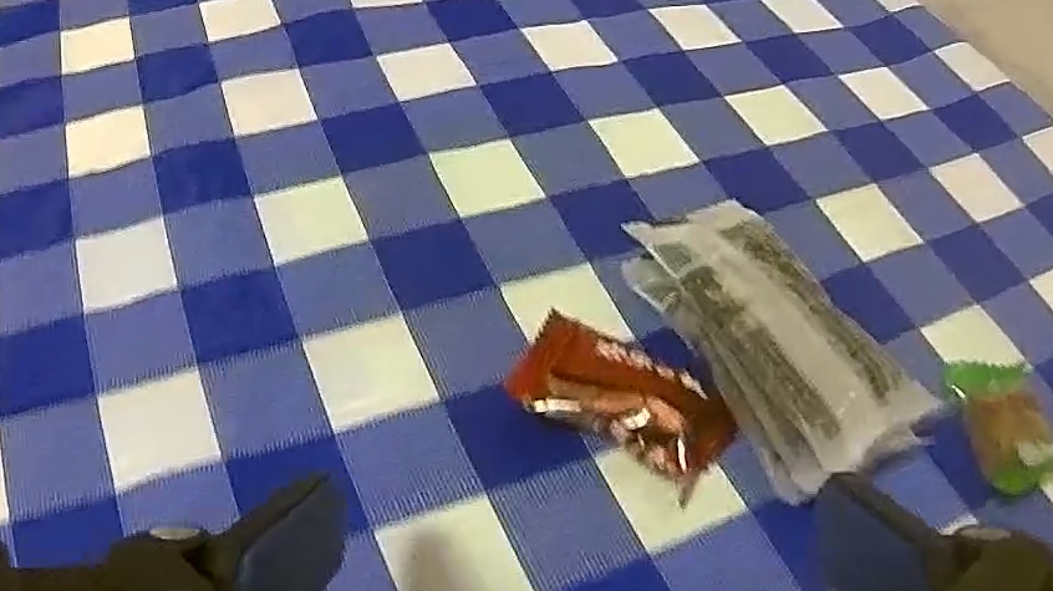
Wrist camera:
true length of the dark red snack packet - 53 mm
the green-ended candy at (1007, 432) to the dark red snack packet at (621, 403) dist - 104 mm
